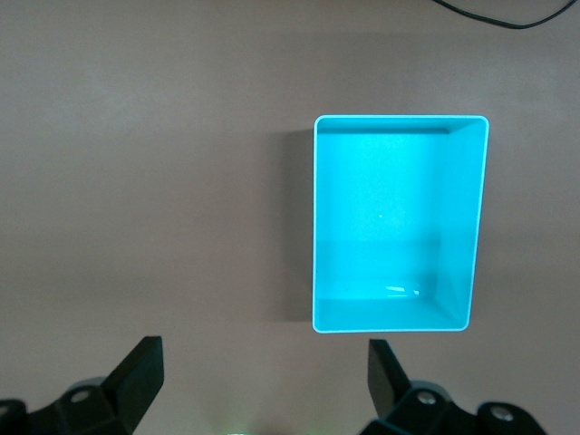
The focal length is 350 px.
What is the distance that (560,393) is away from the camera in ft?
2.18

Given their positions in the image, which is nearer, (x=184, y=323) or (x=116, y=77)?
(x=116, y=77)

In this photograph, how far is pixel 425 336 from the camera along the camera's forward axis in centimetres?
63.8

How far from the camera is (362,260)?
2.010ft

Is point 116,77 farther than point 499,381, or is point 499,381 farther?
point 499,381

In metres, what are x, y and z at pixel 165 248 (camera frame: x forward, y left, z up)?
(0.600, 0.217, -0.051)

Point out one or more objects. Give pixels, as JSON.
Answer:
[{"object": "thin cable", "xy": [509, 25]}]

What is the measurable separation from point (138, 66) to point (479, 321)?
0.73 meters

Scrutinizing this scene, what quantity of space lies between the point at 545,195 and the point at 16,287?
3.046 ft

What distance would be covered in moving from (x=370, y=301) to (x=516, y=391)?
0.34m

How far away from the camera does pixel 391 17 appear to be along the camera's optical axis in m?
0.54

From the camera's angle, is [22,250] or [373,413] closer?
[22,250]

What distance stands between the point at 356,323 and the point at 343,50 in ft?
1.41

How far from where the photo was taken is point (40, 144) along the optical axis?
1.851ft

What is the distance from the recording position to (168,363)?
640 millimetres

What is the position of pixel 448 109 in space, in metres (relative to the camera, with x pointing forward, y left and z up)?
(0.564, -0.252, 0.178)

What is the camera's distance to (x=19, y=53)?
0.54 metres

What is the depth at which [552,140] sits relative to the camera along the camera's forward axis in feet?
1.89
